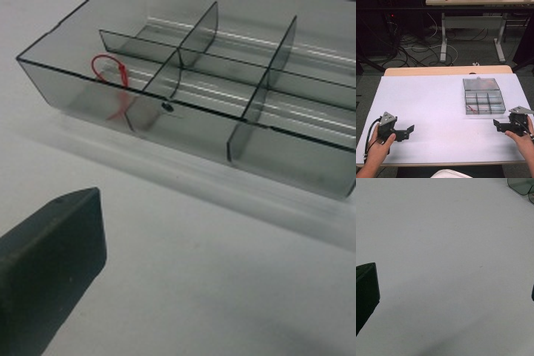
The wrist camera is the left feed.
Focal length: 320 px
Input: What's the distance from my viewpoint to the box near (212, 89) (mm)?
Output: 211mm
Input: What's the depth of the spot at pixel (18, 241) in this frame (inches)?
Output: 2.7in
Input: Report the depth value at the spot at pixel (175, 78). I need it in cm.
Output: 21.0cm
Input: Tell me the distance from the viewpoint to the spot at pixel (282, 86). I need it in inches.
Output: 7.9in
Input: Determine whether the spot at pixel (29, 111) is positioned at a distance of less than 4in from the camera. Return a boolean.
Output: False
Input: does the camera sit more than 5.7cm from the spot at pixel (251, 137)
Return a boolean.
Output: True
